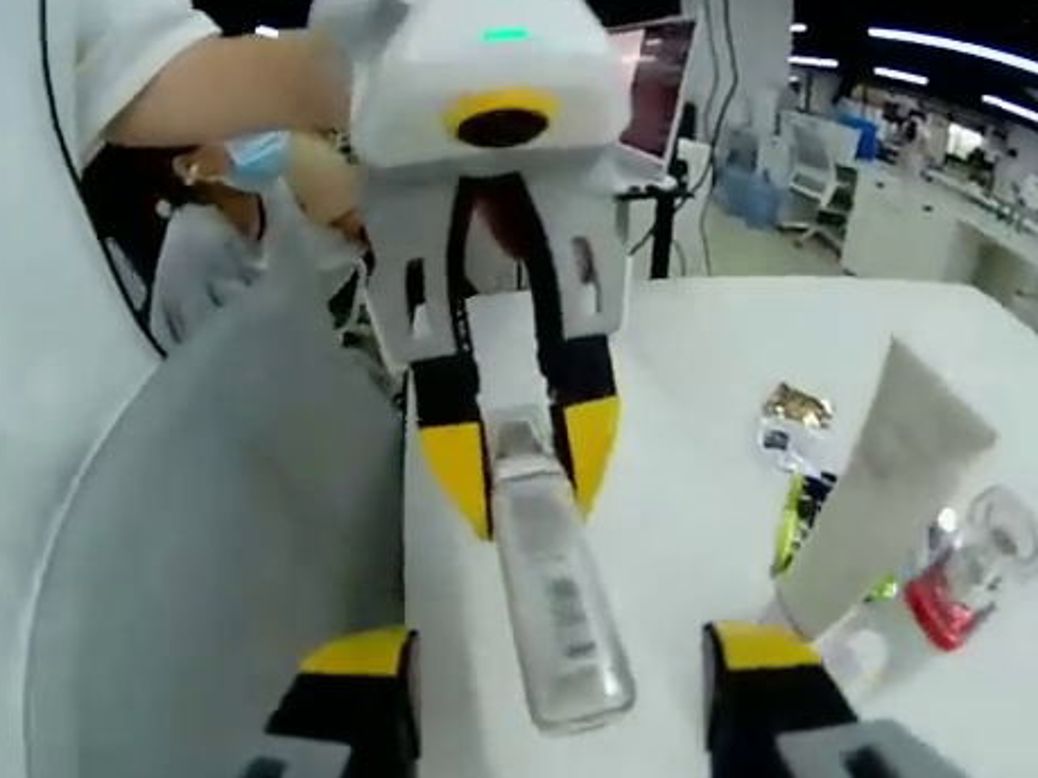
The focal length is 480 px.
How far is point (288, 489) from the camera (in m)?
0.25
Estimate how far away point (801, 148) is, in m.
2.71
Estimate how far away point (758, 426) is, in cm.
39.3
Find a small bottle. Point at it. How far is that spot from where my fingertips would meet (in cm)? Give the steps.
Where the fingertips would meet: at (602, 610), depth ≈ 12.8 cm
Small bottle: at (571, 647), depth ≈ 11.1 cm
Ahead = object depth - fingertip depth = 11.1 - 12.8 = -1.7 cm
Right of the fingertips ≈ -0.9 cm
Down from the fingertips ≈ 0.4 cm
Total distance = sqrt(ahead^2 + right^2 + down^2) = sqrt((-1.7)^2 + (-0.9)^2 + 0.4^2) = 2.0 cm
